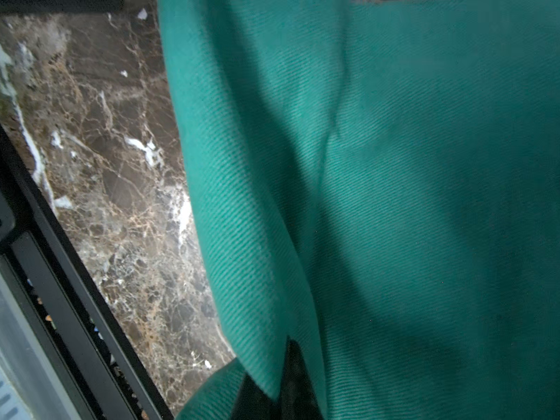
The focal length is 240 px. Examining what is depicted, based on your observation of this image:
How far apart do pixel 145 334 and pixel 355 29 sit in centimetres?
20.4

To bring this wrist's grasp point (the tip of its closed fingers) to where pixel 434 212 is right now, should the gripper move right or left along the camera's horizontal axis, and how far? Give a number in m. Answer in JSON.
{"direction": "right", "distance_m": 0.070}

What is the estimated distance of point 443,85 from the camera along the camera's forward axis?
0.107 meters

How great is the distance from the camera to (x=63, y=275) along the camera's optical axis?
6.49 inches

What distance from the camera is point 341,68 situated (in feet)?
0.350

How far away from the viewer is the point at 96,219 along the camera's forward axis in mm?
159

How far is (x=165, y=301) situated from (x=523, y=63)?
22.0 centimetres

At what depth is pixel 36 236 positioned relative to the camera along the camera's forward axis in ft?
0.546

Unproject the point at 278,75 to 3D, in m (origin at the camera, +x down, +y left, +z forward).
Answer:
(-0.054, 0.001, 0.102)

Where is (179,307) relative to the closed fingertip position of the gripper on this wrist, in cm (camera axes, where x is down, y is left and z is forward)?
(0.7, 6.4, 5.7)

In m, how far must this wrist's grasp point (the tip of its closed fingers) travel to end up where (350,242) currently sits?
0.053

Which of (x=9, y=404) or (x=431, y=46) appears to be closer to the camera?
(x=431, y=46)

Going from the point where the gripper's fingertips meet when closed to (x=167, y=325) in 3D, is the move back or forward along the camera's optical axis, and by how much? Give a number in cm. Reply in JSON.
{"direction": "forward", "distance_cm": 5.9}

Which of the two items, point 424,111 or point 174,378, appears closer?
point 424,111

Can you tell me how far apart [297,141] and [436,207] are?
6.7 centimetres

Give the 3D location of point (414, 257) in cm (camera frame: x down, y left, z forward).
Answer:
(2.0, -5.9, 10.5)

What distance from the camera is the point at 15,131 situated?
0.166m

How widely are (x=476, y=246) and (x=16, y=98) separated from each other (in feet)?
0.975

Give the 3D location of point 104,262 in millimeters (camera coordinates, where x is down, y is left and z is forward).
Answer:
(34, 122, 159)

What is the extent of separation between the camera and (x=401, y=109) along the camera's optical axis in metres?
0.108

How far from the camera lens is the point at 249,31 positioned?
0.319ft

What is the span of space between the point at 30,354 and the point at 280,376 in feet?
0.702

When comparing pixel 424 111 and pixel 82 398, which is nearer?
pixel 424 111

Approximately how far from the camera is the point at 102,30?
0.510 ft

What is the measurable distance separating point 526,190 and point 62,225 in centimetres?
27.0
